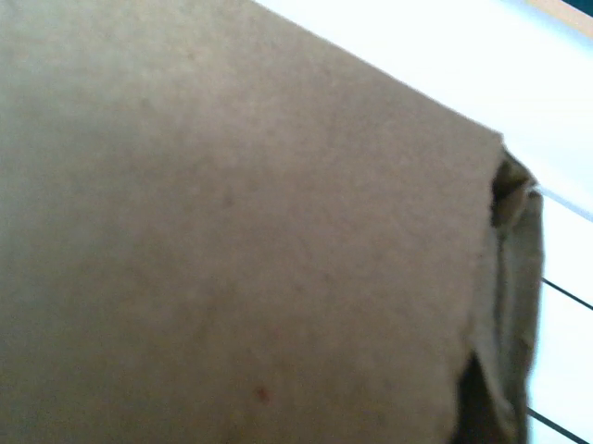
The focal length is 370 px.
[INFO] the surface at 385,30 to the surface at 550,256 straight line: 23.1 centimeters.
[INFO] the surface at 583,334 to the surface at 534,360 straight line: 6.0 centimeters.
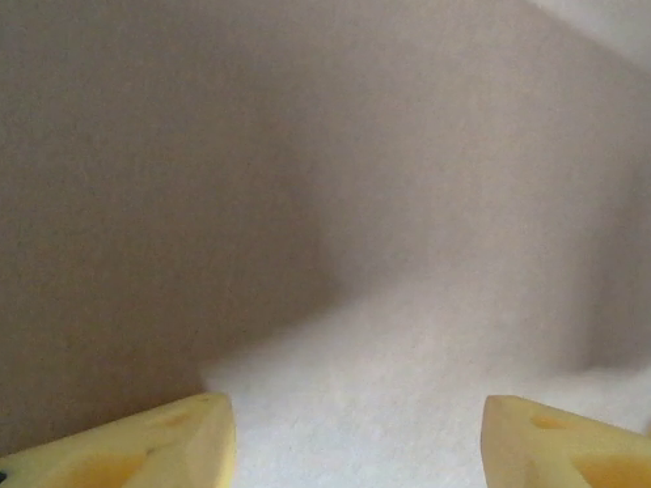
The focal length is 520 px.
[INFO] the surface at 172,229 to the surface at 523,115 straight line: 10.5 centimeters.
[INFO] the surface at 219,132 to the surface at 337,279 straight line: 4.1 centimeters.
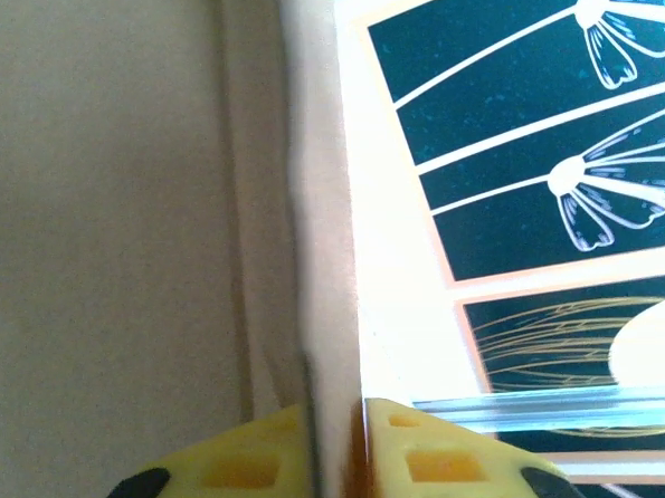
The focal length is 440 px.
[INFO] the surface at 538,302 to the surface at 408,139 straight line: 27.2 centimeters.
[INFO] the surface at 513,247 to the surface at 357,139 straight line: 21.5 centimeters.
